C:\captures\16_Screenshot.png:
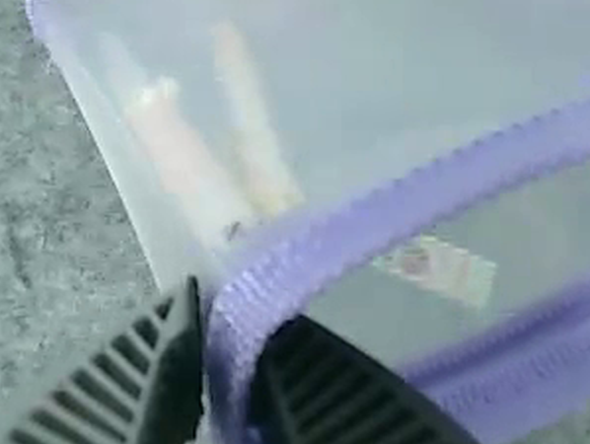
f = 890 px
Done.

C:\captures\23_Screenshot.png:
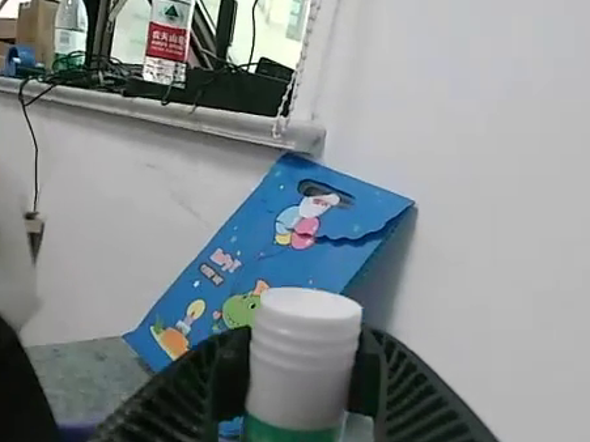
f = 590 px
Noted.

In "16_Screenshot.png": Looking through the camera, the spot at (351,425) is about 9.9 centimeters away.
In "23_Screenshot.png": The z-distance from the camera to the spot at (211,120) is 72.0 centimeters.
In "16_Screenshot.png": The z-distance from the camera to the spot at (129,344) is 11.3 centimeters.
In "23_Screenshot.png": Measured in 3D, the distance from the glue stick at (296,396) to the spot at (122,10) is 154.6 centimeters.
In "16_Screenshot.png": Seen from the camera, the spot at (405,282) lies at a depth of 27.0 centimeters.
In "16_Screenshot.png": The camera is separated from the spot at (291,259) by 11.0 centimeters.
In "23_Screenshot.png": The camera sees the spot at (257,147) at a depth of 69.7 centimeters.
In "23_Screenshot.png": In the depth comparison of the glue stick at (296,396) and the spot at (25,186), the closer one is the glue stick at (296,396).
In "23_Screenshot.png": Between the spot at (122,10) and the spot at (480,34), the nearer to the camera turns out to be the spot at (480,34).
